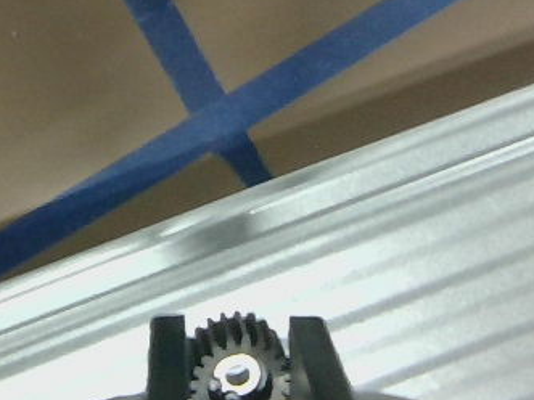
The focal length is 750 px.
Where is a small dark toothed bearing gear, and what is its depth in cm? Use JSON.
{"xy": [240, 370], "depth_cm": 14.7}
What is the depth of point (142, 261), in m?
0.182
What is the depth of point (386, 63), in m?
0.186
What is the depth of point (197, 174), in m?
0.186
